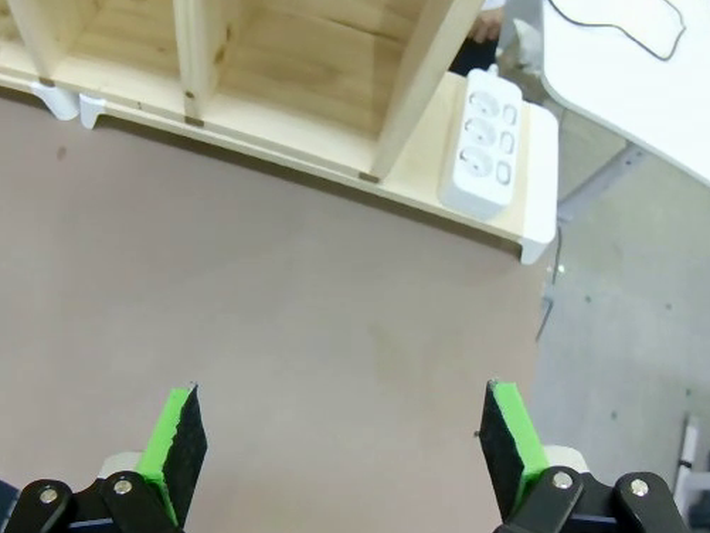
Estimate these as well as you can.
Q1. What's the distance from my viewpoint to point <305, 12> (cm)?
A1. about 54.8 centimetres

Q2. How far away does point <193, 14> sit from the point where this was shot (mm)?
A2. about 356 millimetres

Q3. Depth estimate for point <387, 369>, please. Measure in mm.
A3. about 515 millimetres

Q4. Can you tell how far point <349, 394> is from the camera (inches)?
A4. about 19.6 inches

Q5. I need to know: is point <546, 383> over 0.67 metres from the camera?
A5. yes

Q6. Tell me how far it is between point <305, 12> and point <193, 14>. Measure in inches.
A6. about 9.0 inches

